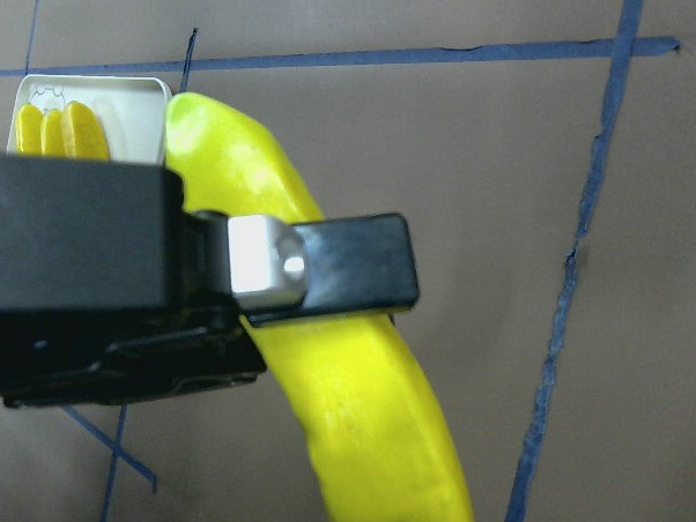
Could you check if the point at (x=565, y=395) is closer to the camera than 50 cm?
yes

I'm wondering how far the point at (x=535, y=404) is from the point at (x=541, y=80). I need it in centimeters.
18.7 cm

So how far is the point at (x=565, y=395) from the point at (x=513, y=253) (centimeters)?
8.4 cm

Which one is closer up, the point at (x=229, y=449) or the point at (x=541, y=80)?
the point at (x=541, y=80)

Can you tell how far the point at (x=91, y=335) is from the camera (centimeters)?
10.5 cm

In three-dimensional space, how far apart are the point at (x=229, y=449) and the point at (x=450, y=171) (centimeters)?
29.2 cm

